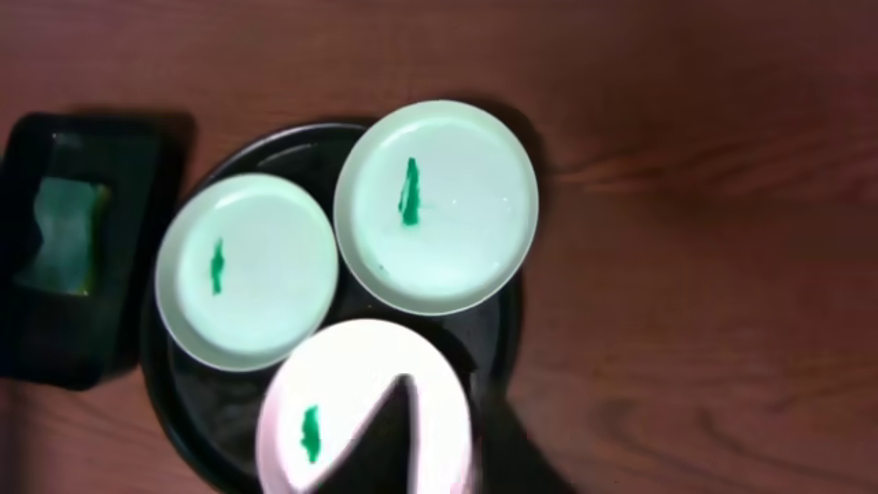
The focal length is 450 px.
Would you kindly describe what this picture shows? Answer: Seen from above, three pale round dishes with green marks sit on a round black tray, with a black container holding a green item to the left and a blurry dark gripper at the bottom edge.
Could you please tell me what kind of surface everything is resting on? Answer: A reddish-brown wooden surface
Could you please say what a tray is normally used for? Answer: A tray is normally used for holding or carrying several items together.
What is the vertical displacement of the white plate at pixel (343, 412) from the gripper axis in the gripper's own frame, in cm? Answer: down 22.7
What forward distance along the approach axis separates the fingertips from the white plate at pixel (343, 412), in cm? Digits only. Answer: 22.4
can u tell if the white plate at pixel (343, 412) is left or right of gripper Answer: left
